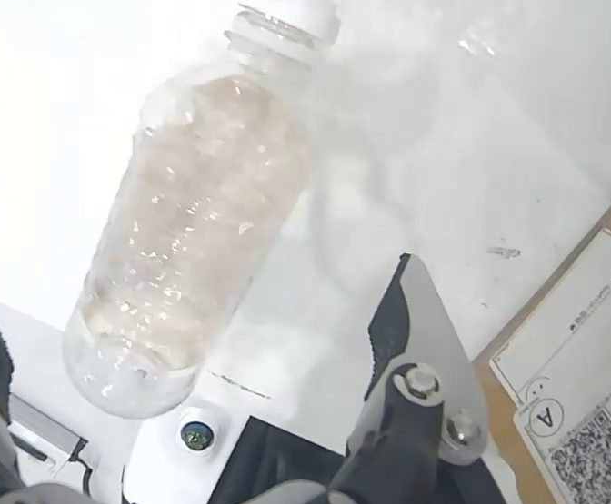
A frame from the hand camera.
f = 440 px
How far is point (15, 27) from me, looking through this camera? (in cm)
16.2

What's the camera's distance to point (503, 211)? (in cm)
20.9

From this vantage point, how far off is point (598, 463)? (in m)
0.160

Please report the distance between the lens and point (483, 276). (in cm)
22.3

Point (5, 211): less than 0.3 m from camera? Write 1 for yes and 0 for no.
1

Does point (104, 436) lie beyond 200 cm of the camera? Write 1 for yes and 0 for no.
0

